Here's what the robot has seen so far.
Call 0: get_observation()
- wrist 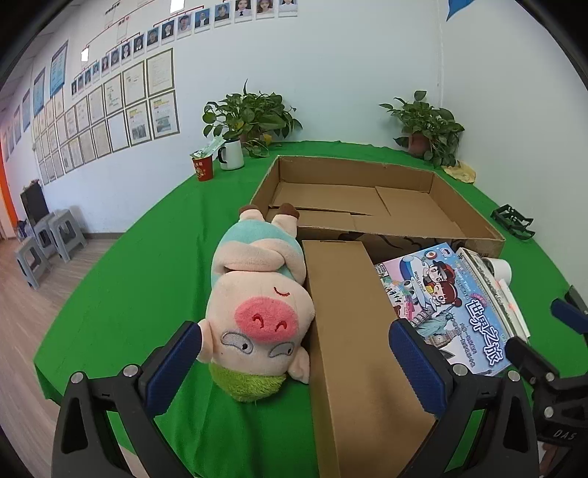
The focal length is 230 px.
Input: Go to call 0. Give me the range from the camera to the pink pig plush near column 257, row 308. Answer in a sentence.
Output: The pink pig plush near column 257, row 308 appears at a camera distance of 145 mm.
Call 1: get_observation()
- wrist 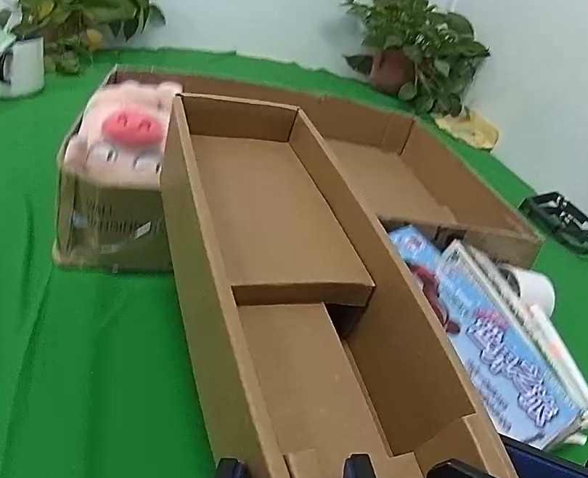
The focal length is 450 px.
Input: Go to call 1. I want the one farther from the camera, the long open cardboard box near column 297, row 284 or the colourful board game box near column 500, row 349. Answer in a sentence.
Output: Between the long open cardboard box near column 297, row 284 and the colourful board game box near column 500, row 349, the greater distance from the camera belongs to the colourful board game box.
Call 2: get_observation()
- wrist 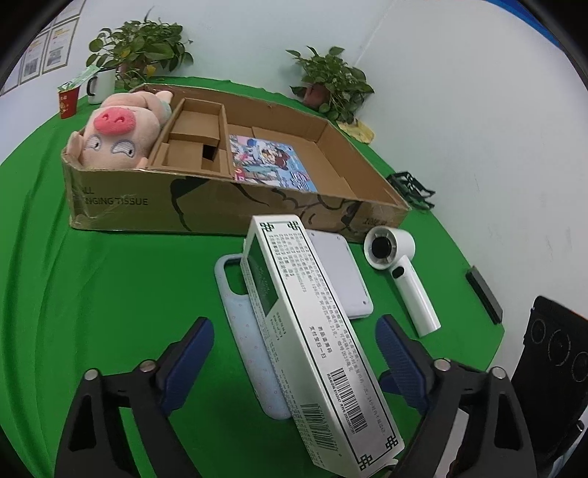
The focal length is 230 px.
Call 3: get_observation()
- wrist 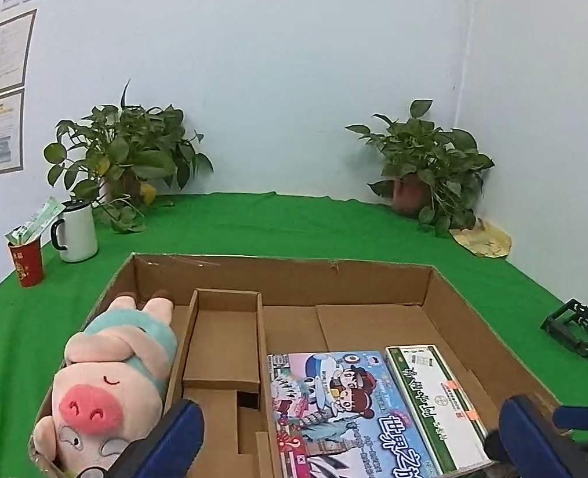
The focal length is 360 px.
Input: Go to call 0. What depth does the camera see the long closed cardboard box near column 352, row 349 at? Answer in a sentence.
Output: In camera coordinates, the long closed cardboard box near column 352, row 349 has a depth of 151 mm.
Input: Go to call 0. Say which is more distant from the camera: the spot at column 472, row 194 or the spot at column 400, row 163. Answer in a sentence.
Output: Of the spot at column 472, row 194 and the spot at column 400, row 163, the one sitting further away is the spot at column 400, row 163.
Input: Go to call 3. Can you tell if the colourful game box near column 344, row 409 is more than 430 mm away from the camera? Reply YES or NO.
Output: NO
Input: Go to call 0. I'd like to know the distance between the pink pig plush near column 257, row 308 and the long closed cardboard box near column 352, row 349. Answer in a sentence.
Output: The segment joining the pink pig plush near column 257, row 308 and the long closed cardboard box near column 352, row 349 has a length of 75 mm.
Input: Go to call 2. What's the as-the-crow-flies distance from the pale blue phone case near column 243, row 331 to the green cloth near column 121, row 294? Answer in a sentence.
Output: The straight-line distance between the pale blue phone case near column 243, row 331 and the green cloth near column 121, row 294 is 108 mm.
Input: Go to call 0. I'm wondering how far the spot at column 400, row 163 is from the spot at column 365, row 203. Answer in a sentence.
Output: The estimated distance from the spot at column 400, row 163 to the spot at column 365, row 203 is 561 mm.
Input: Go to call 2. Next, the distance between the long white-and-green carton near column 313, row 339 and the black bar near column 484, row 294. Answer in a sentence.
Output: The distance of the long white-and-green carton near column 313, row 339 from the black bar near column 484, row 294 is about 528 mm.
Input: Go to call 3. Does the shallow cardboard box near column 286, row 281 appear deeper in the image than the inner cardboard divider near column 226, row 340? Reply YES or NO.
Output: YES
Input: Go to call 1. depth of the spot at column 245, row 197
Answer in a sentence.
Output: Seen from the camera, the spot at column 245, row 197 lies at a depth of 232 mm.
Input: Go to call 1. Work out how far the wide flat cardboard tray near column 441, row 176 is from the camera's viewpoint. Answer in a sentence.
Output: The image puts the wide flat cardboard tray near column 441, row 176 at a depth of 581 mm.
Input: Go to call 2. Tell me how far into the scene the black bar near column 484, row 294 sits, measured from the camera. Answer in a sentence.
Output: From the look of it, the black bar near column 484, row 294 is 396 mm from the camera.
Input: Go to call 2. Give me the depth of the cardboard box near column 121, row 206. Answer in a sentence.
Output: Along the camera's viewing axis, the cardboard box near column 121, row 206 is 154 mm out.
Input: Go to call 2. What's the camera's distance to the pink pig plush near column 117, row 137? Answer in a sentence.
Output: Measured from the camera, the pink pig plush near column 117, row 137 is 133 mm away.
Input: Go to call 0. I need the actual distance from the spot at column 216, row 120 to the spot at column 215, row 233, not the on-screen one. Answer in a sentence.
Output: A string stretched from the spot at column 216, row 120 to the spot at column 215, row 233 would measure 1106 mm.
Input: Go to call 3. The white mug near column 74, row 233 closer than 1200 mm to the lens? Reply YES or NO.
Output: YES
